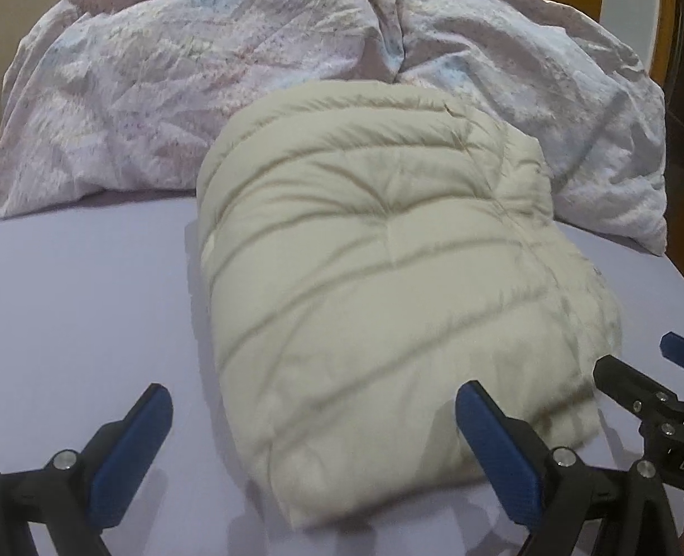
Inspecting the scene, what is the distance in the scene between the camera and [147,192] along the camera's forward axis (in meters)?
0.359

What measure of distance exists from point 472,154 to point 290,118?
0.476ft

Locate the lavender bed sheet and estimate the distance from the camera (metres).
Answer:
[66, 318], 0.210 metres

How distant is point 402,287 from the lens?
14.8 cm

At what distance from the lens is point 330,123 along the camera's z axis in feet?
0.712

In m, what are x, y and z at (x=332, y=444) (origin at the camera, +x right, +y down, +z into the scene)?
(-0.003, 0.063, 0.119)

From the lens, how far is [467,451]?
11.4 centimetres

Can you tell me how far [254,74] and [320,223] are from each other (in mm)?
248

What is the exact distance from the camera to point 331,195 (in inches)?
7.35

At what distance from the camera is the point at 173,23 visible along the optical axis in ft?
0.898

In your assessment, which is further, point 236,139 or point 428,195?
point 236,139

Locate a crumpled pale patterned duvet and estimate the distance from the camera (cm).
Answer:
[149, 94], 29.5 cm

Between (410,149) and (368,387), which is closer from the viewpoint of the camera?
(368,387)

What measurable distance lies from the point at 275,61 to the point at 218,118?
0.295 ft

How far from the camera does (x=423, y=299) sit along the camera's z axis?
143 mm

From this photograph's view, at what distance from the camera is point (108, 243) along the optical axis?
0.931 ft

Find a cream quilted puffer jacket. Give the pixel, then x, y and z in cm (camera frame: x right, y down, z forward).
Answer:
(373, 274), at (1.4, -0.2, 15.3)

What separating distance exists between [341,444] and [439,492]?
0.304ft

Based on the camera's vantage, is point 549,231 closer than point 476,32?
Yes

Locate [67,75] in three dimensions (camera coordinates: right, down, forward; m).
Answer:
(-0.334, -0.262, 0.267)
